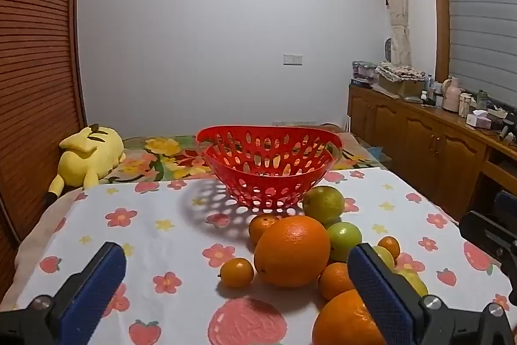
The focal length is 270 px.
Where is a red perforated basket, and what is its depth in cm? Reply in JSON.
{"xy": [268, 164], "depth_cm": 54.8}
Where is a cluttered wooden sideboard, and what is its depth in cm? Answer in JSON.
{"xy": [456, 140], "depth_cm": 112.5}
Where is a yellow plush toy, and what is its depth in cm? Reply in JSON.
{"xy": [90, 156], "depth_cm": 93.8}
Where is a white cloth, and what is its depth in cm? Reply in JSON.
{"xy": [170, 314], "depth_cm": 24.5}
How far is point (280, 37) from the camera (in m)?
2.041
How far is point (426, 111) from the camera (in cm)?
135.9
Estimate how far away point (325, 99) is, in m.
2.332
